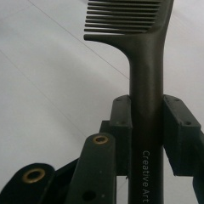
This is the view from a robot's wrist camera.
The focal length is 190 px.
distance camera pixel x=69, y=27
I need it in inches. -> 11.8 in.
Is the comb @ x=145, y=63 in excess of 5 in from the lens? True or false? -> false
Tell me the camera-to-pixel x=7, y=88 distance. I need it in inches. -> Around 9.9 in.
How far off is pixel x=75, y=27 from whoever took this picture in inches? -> Estimated at 11.8 in.
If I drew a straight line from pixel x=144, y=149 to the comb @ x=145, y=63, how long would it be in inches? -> Estimated: 1.6 in.
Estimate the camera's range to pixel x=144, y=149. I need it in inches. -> Depth: 3.3 in.
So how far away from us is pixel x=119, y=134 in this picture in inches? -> I'd say 2.9 in.
